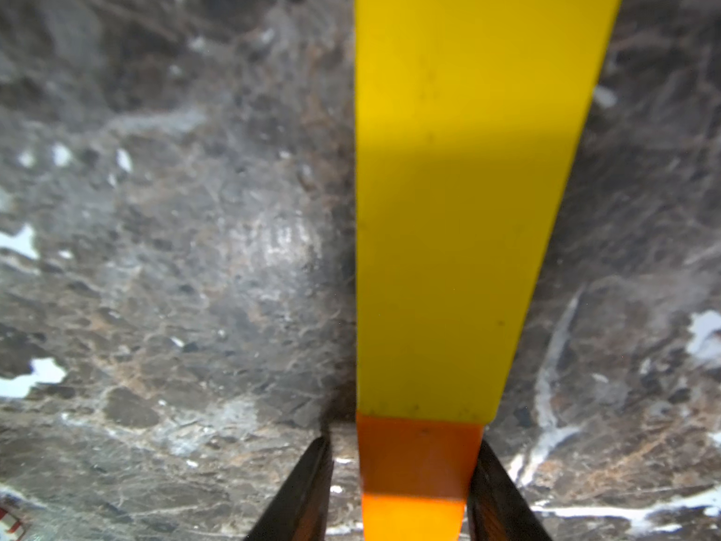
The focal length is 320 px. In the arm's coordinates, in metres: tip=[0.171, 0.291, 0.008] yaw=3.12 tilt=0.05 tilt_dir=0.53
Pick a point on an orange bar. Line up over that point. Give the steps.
Orange bar: pixel (417, 456)
Going straight down, the gripper lands at: (398, 447)
Offset right in the picture ≈ 0.006 m
Offset up in the picture ≈ 0.017 m (measured parallel to the ground, though from here the point appears below the landing spot)
Picture right, in the arm's axes = (cos(yaw), sin(yaw)) = (cos(3.12), sin(3.12)) = (-1.000, 0.022)
Picture up, in the arm's axes = (-sin(yaw), cos(yaw)) = (-0.022, -1.000)
Move = offset right * picture right + offset up * picture up = 0.006 * (-1.000, 0.022) + 0.017 * (-0.022, -1.000) = (-0.006, -0.017) m
Target = tip + move = (0.171, 0.291) + (-0.006, -0.017) = (0.165, 0.274) m
Length of the move = sqrt((-0.006)^2 + (-0.017)^2) = 0.018 m
Already lined up (within 0.02 m)? 0.018 < 0.02, so yes
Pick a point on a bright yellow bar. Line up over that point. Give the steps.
Bright yellow bar: pixel (435, 360)
Going straight down, the gripper lands at: (398, 447)
Offset right in the picture ≈ 0.008 m
Offset up in the picture ≈ 0.046 m
Picture right, in the arm's axes = (cos(yaw), sin(yaw)) = (cos(3.12), sin(3.12)) = (-1.000, 0.022)
Picture up, in the arm's axes = (-sin(yaw), cos(yaw)) = (-0.022, -1.000)
Move = offset right * picture right + offset up * picture up = 0.008 * (-1.000, 0.022) + 0.046 * (-0.022, -1.000) = (-0.009, -0.046) m
Target = tip + move = (0.171, 0.291) + (-0.009, -0.046) = (0.162, 0.245) m
Length of the move = sqrt((-0.009)^2 + (-0.046)^2) = 0.047 m
Already lined up (within 0.02 m)? 0.047 >= 0.02, so no
